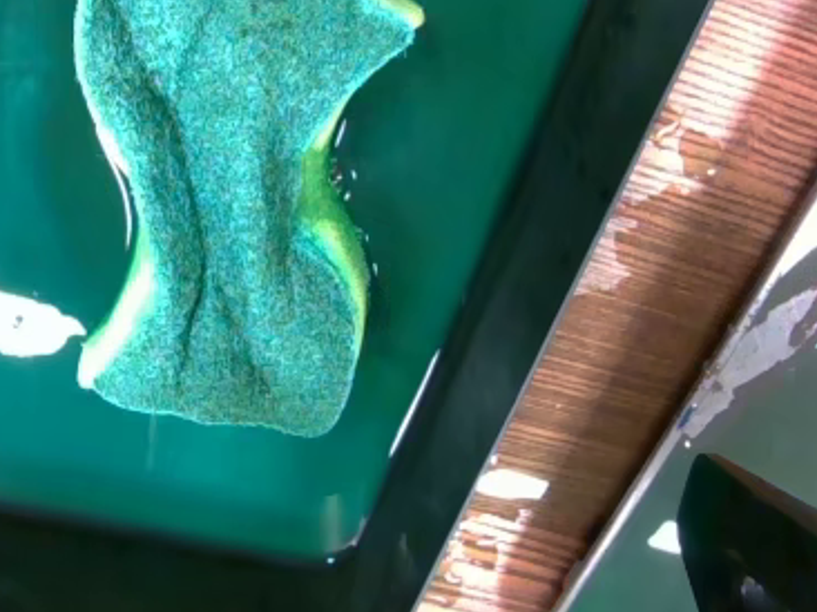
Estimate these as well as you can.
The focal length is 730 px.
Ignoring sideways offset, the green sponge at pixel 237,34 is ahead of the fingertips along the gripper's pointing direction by 7.8 cm.
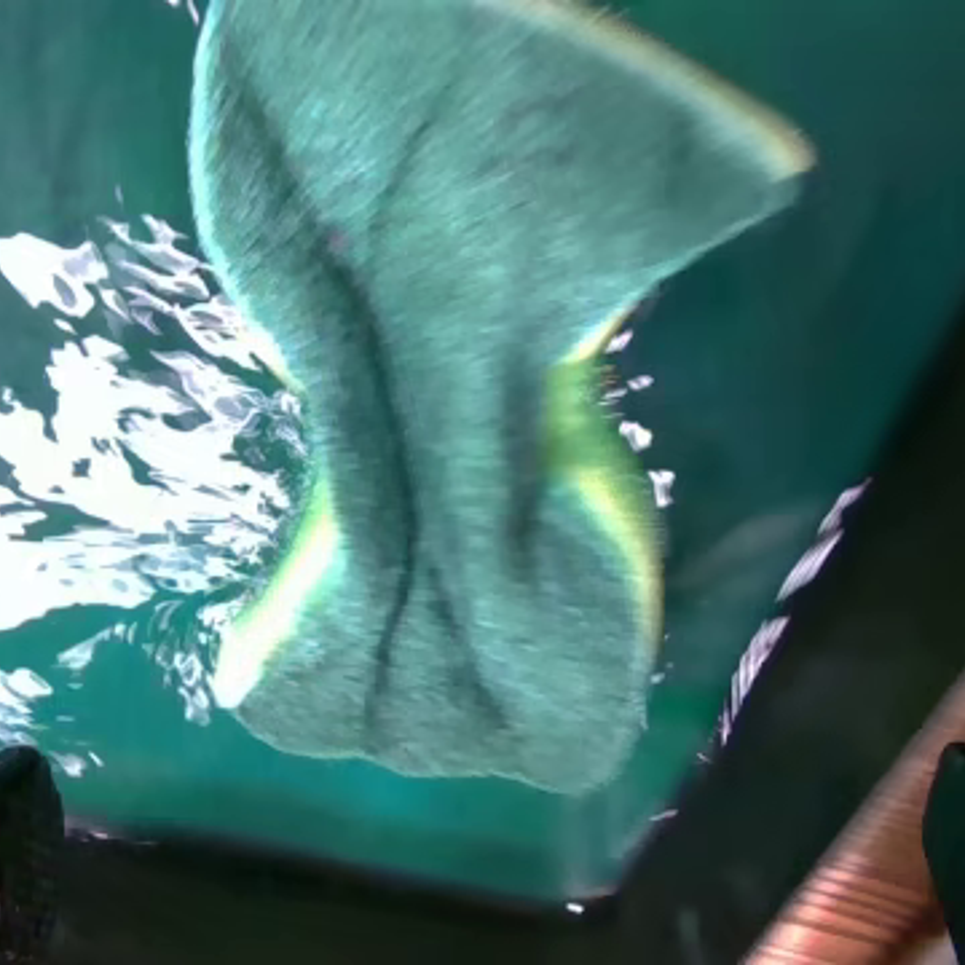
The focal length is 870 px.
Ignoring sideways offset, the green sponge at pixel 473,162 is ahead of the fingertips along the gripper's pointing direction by 3.1 cm.
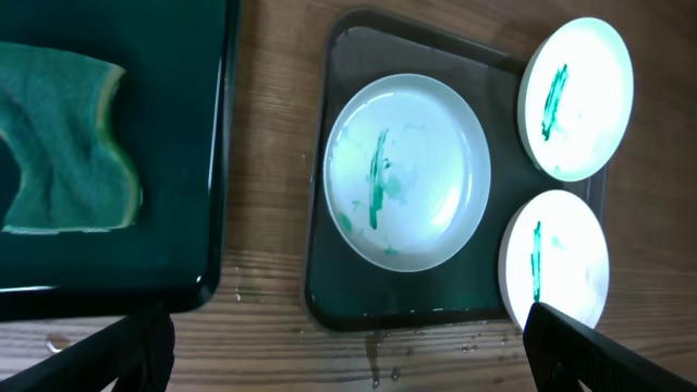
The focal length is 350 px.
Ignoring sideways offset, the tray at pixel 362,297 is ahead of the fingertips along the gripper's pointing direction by 19.1 cm.
